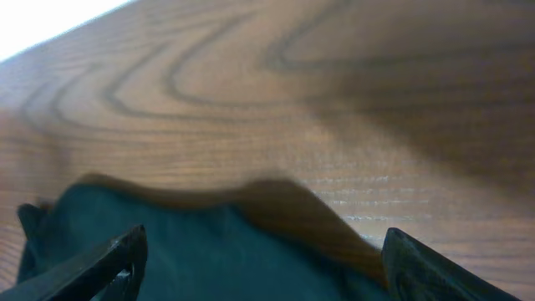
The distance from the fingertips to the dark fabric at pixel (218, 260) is 4.3 in.
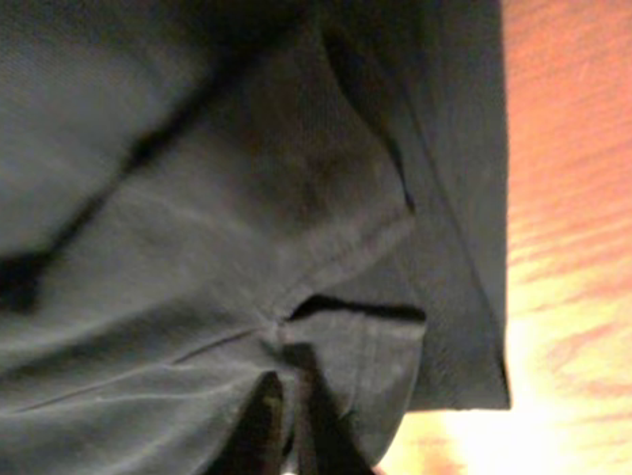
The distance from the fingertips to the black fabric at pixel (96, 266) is 3.1 in.
